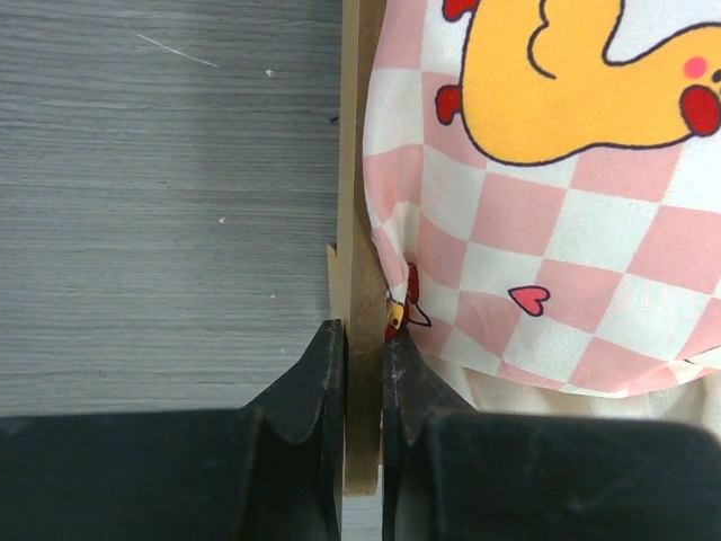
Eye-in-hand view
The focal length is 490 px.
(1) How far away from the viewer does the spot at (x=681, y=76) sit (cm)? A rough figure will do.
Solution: About 8 centimeters from the camera.
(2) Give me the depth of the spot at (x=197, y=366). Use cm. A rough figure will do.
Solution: Maybe 26 centimeters.
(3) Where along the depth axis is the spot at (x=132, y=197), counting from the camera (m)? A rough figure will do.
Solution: 0.24 meters.
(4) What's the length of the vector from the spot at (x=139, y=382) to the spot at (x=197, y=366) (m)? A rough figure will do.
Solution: Looks like 0.03 meters.
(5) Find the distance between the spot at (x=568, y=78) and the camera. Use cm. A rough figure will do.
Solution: Estimated at 9 centimeters.
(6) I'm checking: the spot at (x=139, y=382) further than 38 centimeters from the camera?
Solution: no
